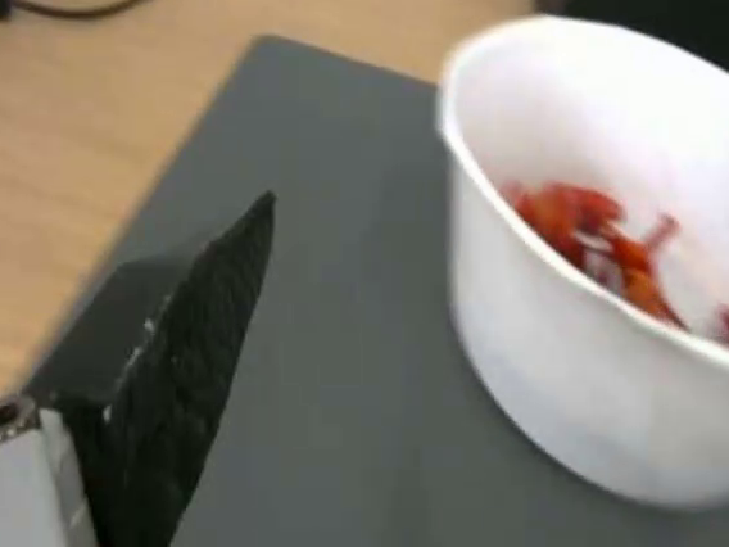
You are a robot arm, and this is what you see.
Question: What depth does the camera see pixel <329, 1> at?
Answer: 22.9 inches.

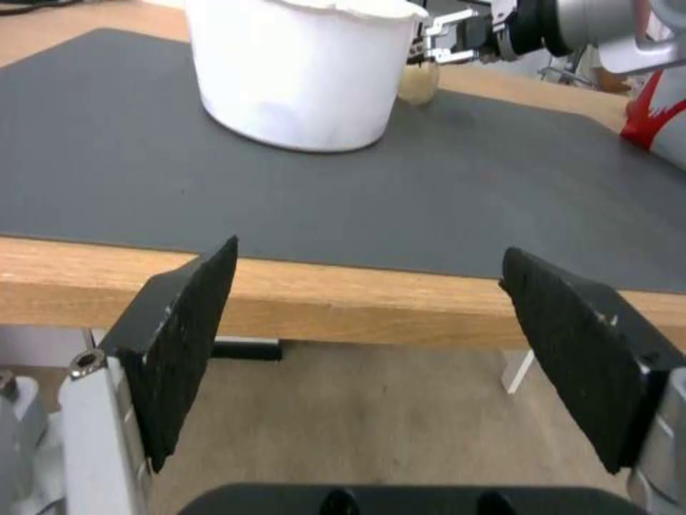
Question: What depth does the camera see pixel <312, 401> at?
Answer: 42.7 inches.

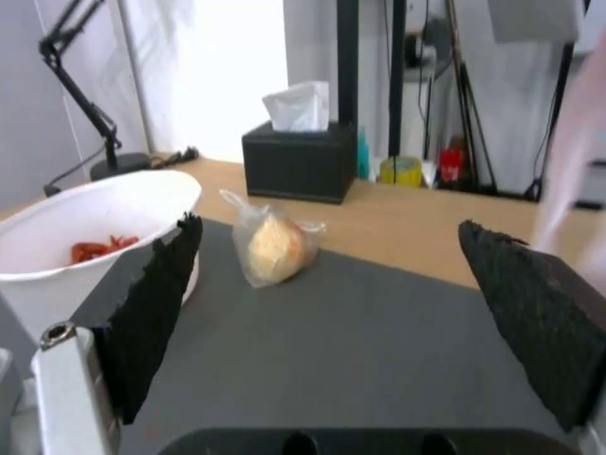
Question: What depth does the camera see pixel <29, 189> at?
Answer: 38.9 inches.

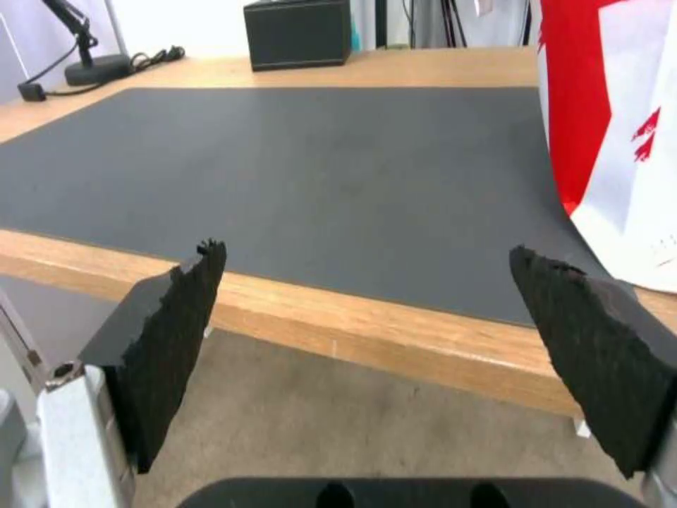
Question: What depth does the camera see the black tissue box at <297, 34> at?
Answer: 27.4 inches.

